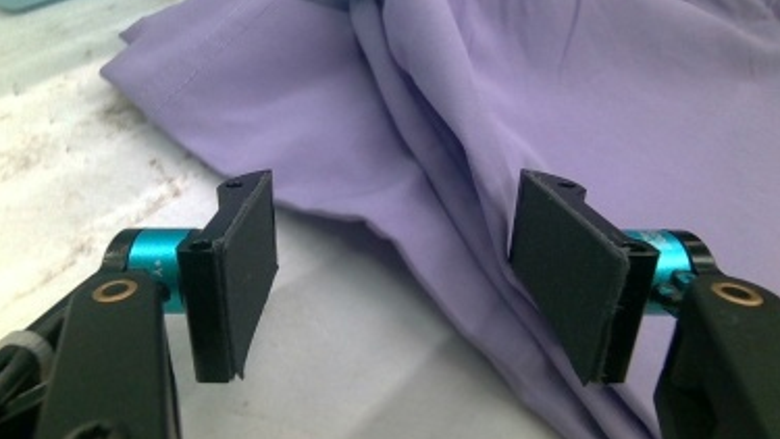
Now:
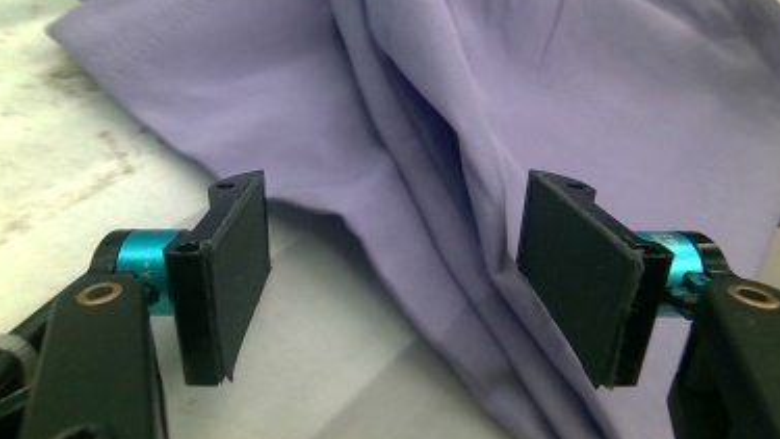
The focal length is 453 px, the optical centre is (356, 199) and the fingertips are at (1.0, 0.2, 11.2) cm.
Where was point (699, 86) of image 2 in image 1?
[729, 74]
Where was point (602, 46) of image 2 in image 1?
[622, 40]
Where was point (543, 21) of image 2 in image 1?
[562, 24]
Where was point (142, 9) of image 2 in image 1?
[181, 46]
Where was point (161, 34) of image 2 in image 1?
[199, 67]
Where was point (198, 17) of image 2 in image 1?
[232, 48]
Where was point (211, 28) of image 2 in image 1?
[244, 57]
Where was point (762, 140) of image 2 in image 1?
out of view
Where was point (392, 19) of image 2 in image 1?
[405, 39]
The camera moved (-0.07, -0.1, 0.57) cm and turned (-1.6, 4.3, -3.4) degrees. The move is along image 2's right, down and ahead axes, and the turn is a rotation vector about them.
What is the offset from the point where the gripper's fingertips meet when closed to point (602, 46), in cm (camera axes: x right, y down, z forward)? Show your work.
Same point in image 1: (622, 40)
Lens distortion: small, but the parallax is too slight for a reliable depth
Estimated depth ≈ 16.0 cm
Right of the camera = (x - centre x) × depth / focal length = (602 - 356) × 16.0 / 453 = 8.7 cm
Down from the camera = (y - centre y) × depth / focal length = (46 - 199) × 16.0 / 453 = -5.4 cm
From the fingertips = (right, down, depth) - fingertips = (8.7, -5.4, 16.0) - (1.0, 0.2, 11.2) = (7.7, -5.6, 4.8) cm
Between the fingers? no
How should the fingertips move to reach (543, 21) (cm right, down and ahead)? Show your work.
Same point in image 1: (562, 24)
Lens distortion: small, but the parallax is too slight for a reliable depth
Estimated depth ≈ 14.5 cm
Right of the camera ≈ 6.1 cm
Down from the camera ≈ -5.8 cm
From the fingertips = (right, down, depth) - fingertips = (6.1, -5.8, 14.5) - (1.0, 0.2, 11.2) = (5.1, -6.0, 3.3) cm
Between the fingers? no
